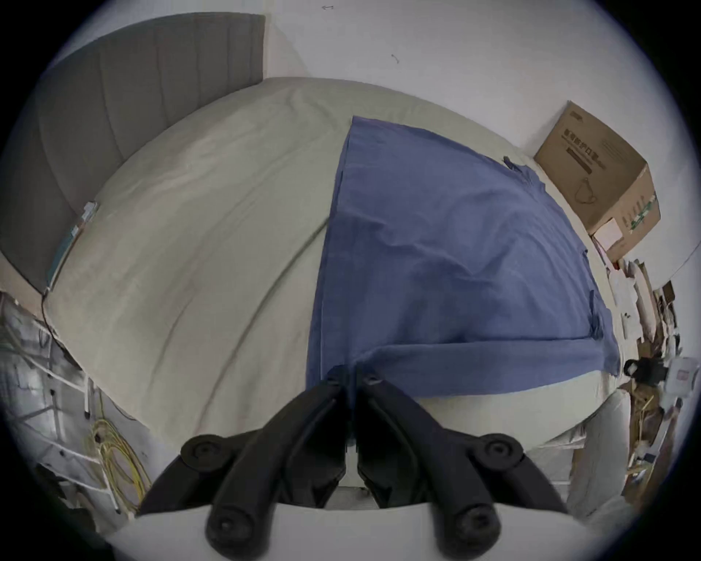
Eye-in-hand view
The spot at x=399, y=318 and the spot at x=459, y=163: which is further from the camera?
The spot at x=459, y=163.
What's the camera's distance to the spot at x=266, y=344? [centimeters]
12.6 cm.
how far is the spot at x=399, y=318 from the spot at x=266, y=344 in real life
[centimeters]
10.0 cm.
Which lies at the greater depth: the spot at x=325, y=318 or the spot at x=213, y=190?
The spot at x=213, y=190.
